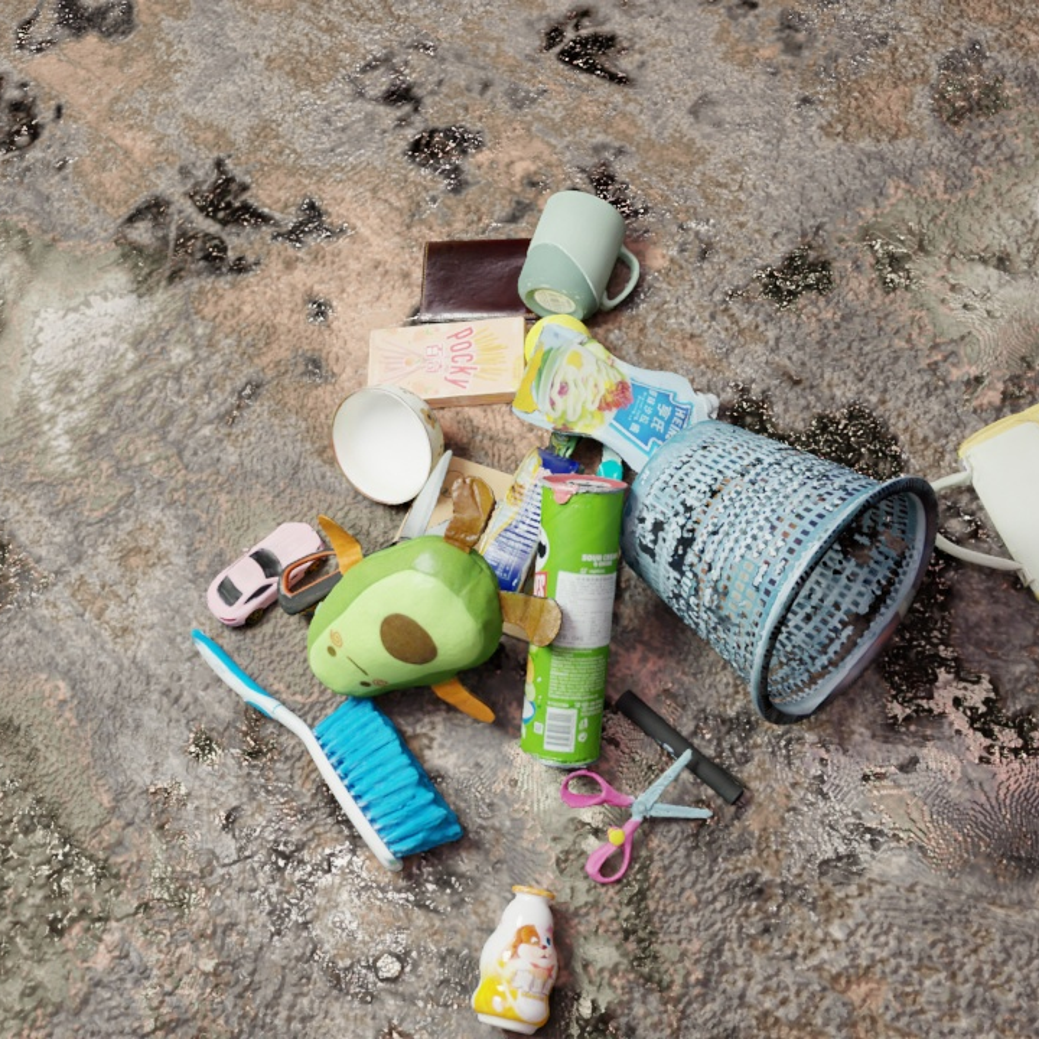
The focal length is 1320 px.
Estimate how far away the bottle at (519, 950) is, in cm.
105.4
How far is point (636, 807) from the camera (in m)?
1.085
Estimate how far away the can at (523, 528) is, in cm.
118.5
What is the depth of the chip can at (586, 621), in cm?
109.5
